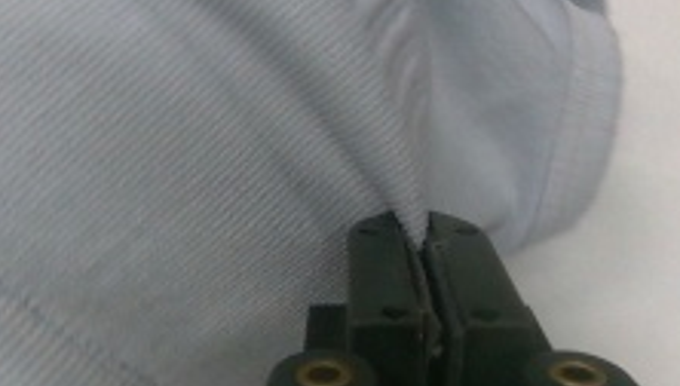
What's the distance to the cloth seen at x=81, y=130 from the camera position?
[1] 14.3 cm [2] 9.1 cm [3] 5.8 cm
[2] 9.1 cm
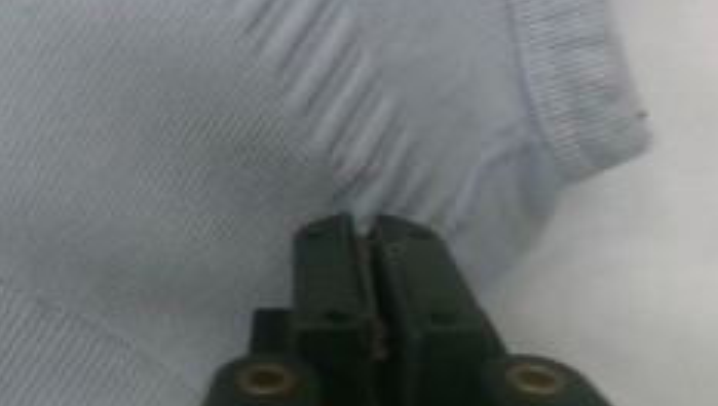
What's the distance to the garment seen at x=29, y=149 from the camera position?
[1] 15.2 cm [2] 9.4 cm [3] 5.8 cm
[2] 9.4 cm
